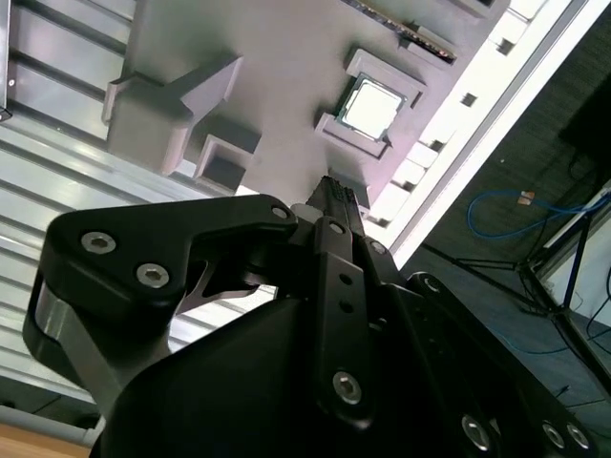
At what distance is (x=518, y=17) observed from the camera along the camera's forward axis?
0.816 ft

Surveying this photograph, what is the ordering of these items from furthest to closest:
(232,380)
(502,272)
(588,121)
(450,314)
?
1. (502,272)
2. (588,121)
3. (450,314)
4. (232,380)

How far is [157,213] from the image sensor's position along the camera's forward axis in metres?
0.091

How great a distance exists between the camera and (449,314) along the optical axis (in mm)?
106

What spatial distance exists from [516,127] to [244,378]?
1279 millimetres

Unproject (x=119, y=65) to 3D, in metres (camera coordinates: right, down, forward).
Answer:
(-0.136, -0.119, 0.276)

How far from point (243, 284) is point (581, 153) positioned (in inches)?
54.05

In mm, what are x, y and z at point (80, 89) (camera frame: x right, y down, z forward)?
(-172, -106, 287)

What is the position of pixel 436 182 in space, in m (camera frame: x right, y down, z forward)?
(0.110, -0.037, 0.314)

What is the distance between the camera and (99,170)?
32.3 cm

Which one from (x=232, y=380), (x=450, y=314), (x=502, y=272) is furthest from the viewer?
(x=502, y=272)

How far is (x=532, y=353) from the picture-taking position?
5.372ft

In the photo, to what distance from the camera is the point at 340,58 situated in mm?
261

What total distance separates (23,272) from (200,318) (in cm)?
18.9

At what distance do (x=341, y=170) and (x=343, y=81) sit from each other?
6.8 centimetres

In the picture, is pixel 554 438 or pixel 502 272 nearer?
pixel 554 438

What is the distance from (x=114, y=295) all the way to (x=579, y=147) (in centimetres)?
140.4

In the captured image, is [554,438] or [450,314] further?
[450,314]

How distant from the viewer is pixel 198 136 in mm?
297

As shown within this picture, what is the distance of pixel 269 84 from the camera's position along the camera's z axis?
272 millimetres

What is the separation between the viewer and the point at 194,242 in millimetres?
89

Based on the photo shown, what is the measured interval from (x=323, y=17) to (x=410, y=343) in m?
0.233

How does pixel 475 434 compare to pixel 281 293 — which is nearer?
pixel 475 434
